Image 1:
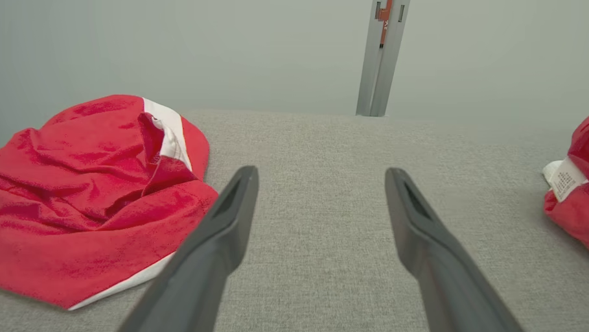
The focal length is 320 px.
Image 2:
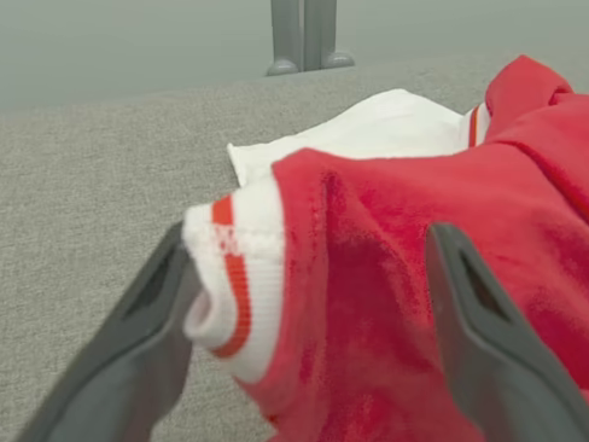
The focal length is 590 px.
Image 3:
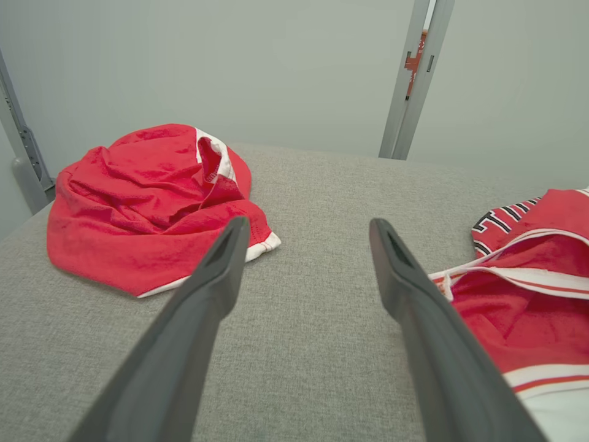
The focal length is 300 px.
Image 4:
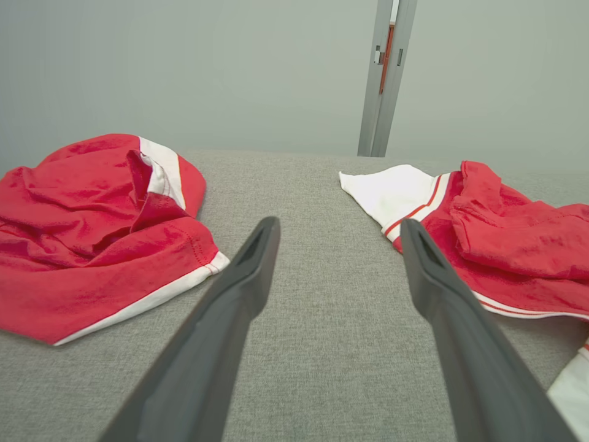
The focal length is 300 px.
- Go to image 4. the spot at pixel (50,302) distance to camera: 20.6 cm
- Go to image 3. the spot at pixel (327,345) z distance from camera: 20.2 cm
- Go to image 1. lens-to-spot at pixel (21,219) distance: 23.5 cm
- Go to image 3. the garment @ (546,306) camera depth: 21.9 cm
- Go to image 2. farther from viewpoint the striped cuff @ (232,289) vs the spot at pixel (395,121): The spot at pixel (395,121)
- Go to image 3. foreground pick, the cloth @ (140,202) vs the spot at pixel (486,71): The cloth @ (140,202)
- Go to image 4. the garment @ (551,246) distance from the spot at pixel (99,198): 39.5 cm
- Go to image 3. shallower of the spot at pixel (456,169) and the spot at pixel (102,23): The spot at pixel (456,169)
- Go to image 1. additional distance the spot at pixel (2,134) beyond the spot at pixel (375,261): 57.2 cm
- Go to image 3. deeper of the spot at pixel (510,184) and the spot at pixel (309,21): The spot at pixel (309,21)
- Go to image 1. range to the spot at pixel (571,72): 72.3 cm
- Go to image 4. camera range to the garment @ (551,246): 22.6 cm
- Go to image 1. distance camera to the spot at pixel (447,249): 7.1 cm
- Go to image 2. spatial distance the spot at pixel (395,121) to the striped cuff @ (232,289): 22.6 cm
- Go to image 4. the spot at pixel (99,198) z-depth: 28.6 cm
